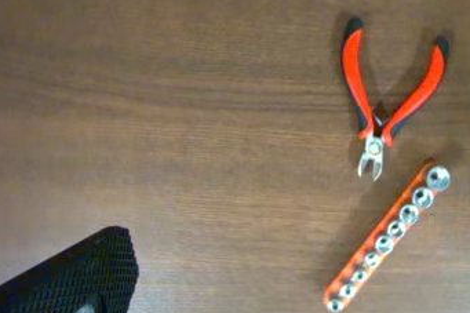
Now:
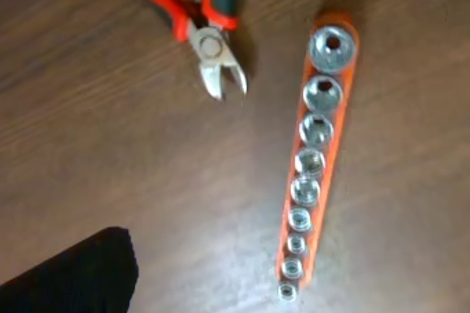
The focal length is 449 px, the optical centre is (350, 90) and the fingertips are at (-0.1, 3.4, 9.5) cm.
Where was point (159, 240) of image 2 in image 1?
[250, 243]
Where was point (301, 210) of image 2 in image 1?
[374, 254]
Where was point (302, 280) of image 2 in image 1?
[347, 301]
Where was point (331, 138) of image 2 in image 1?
[413, 222]
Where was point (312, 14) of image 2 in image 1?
[424, 157]
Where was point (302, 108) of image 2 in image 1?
[404, 199]
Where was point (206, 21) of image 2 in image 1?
[380, 135]
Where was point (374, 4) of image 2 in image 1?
[454, 168]
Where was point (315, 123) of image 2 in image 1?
[410, 210]
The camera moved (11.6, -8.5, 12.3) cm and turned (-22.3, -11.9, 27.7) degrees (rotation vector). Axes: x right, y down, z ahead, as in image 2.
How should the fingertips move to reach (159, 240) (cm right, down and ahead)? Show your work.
In image 1: (250, 243)
Lens distortion: small
Without the rotation = (250, 243) rotated by (22.3, 11.9, -27.7) degrees = (382, 73)
Shift in x = 382 − 159 = 223 px
Pixels from centre = 382 − 350 = 32 px
Depth = (focal length × move right − pixels from centre × move ahead) / shift = (449 × 11.6 − 32 × 12.3) / 223 = (5208.4 − 393.6) / 223 = 4814.8 / 223 = 21.6 cm
Right of the camera = (x − centre x) × depth / focal length = (159 − 350) × 21.6 / 449 = -9.2 cm
Down from the camera = (y − centre y) × depth / focal length = (240 − 90) × 21.6 / 449 = 7.2 cm
Offset = (right, down, depth) − fingertips = (-9.2, 7.2, 21.6) − (-0.1, 3.4, 9.5) = (-9.1, 3.8, 12.1) cm
Would closing now pinch that exact spot? no
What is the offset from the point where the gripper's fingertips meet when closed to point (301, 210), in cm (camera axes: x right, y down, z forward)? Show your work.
In image 1: (374, 254)
Lens distortion: small
Without the rotation = (374, 254) rotated by (22.3, 11.9, -27.7) degrees = (496, 30)
Shift in x = 496 − 301 = 195 px
Pixels from centre = 496 − 350 = 146 px
Depth = (focal length × move right − pixels from centre × move ahead) / shift = (449 × 11.6 − 146 × 12.3) / 195 = (5208.4 − 1795.8) / 195 = 3412.6 / 195 = 17.5 cm
Right of the camera = (x − centre x) × depth / focal length = (301 − 350) × 17.5 / 449 = -1.9 cm
Down from the camera = (y − centre y) × depth / focal length = (210 − 90) × 17.5 / 449 = 4.7 cm
Offset = (right, down, depth) − fingertips = (-1.9, 4.7, 17.5) − (-0.1, 3.4, 9.5) = (-1.8, 1.3, 8.0) cm
Would closing now pinch that exact spot? no
